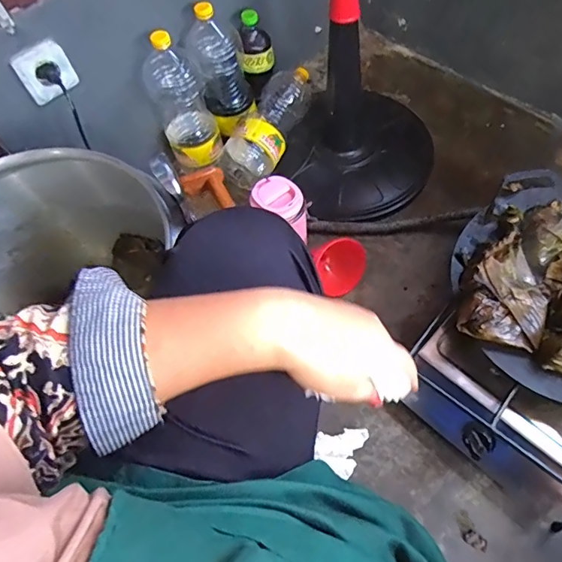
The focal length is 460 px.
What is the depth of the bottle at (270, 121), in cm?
97.5
